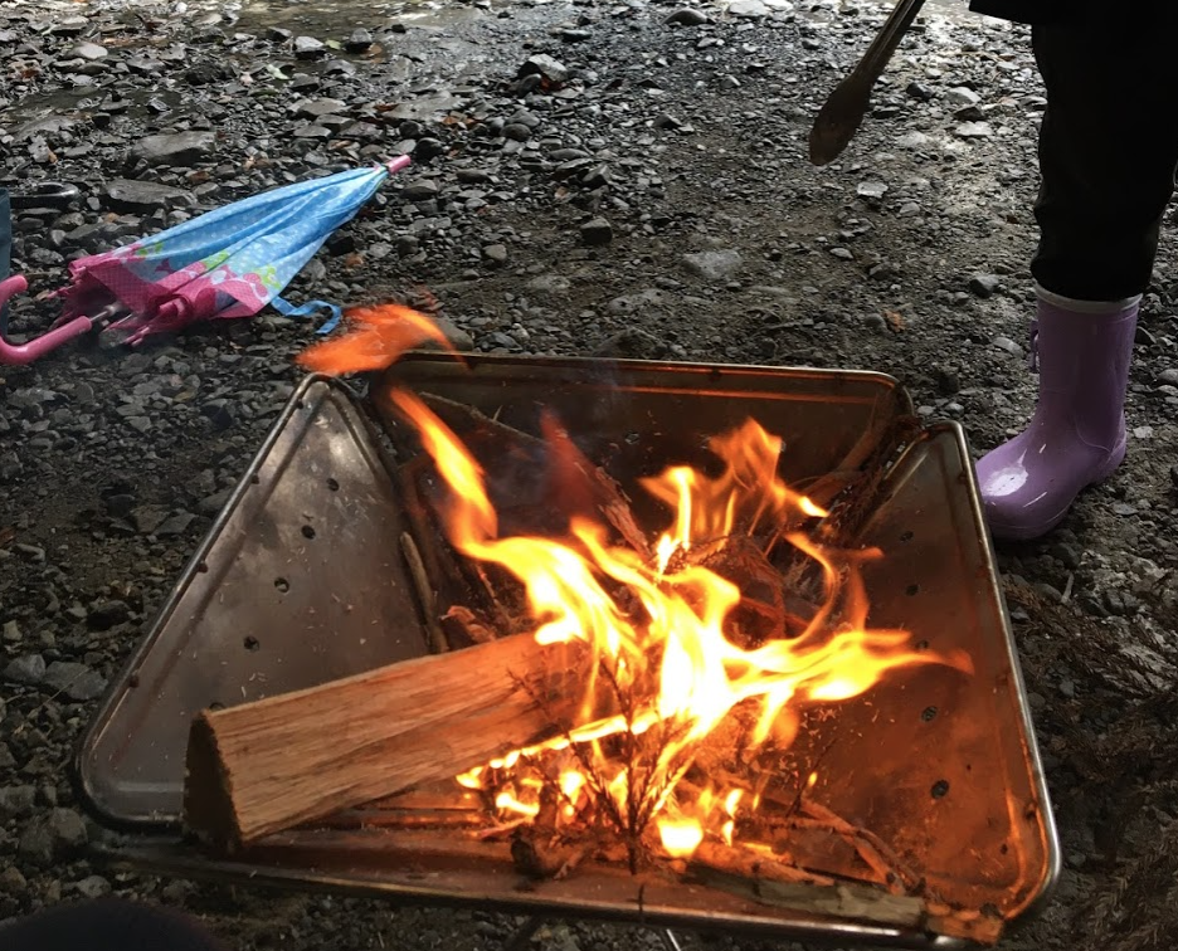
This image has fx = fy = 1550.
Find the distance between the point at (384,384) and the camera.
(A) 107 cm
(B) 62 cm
(A)
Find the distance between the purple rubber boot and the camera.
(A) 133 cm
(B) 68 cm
(A)
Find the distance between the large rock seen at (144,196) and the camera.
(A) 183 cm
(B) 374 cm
(A)
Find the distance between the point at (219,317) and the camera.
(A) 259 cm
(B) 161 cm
(B)
